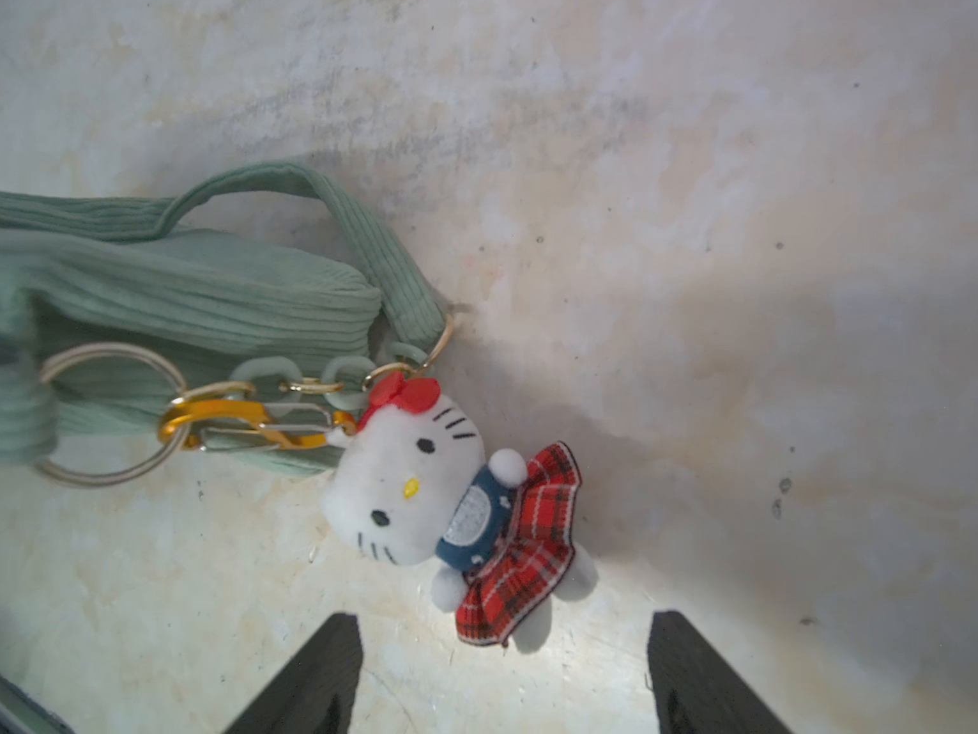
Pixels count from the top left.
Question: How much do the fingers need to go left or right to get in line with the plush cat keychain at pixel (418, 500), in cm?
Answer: Left by 2.6 cm.

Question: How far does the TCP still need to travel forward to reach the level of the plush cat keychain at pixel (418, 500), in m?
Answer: 0.033 m.

